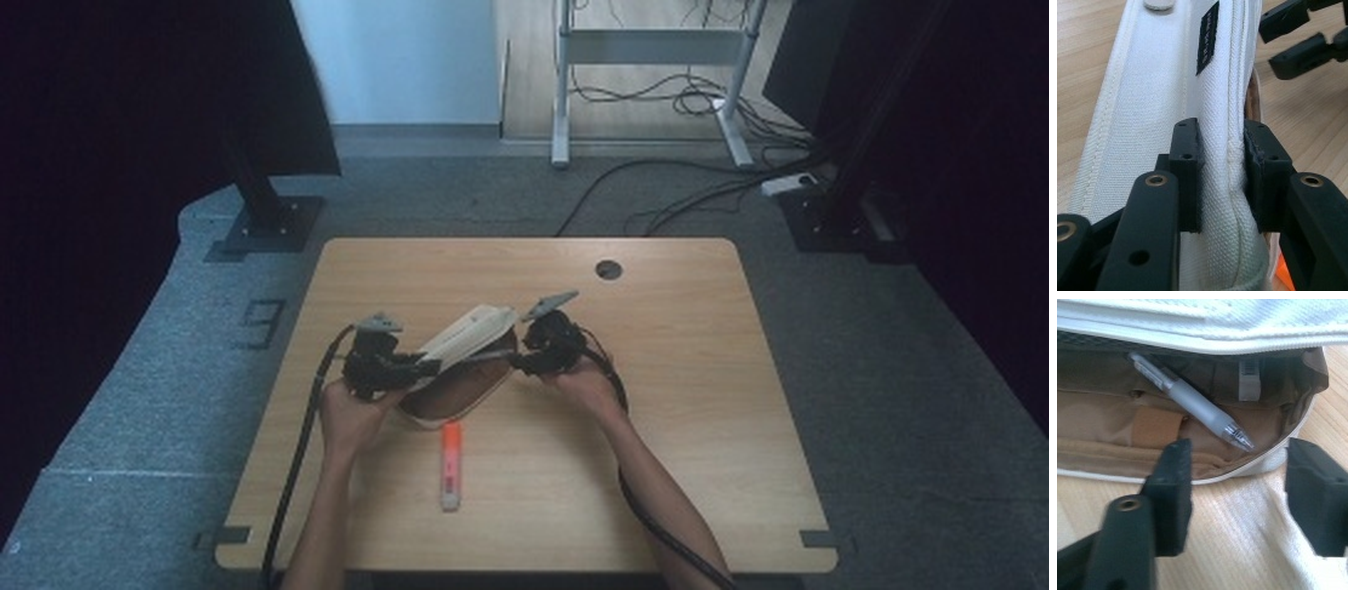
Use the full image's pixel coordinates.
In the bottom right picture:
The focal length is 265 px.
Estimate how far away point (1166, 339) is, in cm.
8.9
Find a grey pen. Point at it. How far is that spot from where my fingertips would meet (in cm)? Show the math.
Where the fingertips would meet: at (1237, 459), depth ≈ 11.2 cm
Grey pen: at (1194, 403), depth ≈ 13.5 cm
Forward = object depth − fingertip depth = 13.5 − 11.2 = 2.3 cm
Right of the fingertips ≈ -2.0 cm
Down from the fingertips ≈ -2.7 cm
Distance = √(forward² + right² + down²) = √(2.3² + (-2.0)² + (-2.7)²) = 4.1 cm
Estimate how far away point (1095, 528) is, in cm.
12.9
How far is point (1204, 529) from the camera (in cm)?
12.6
